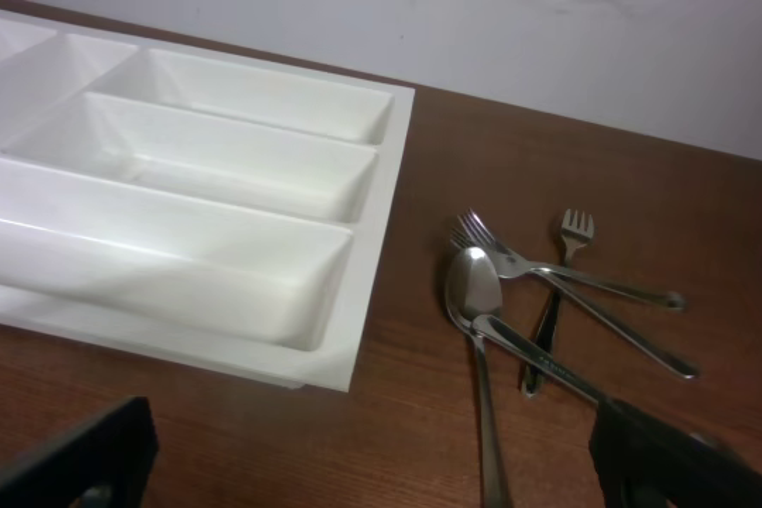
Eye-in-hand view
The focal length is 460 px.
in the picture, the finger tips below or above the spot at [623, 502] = Above
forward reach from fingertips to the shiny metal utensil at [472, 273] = 195mm
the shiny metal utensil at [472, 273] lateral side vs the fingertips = Right
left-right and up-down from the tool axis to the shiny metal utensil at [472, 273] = 66mm to the right, 65mm down
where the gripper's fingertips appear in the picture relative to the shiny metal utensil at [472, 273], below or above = Below
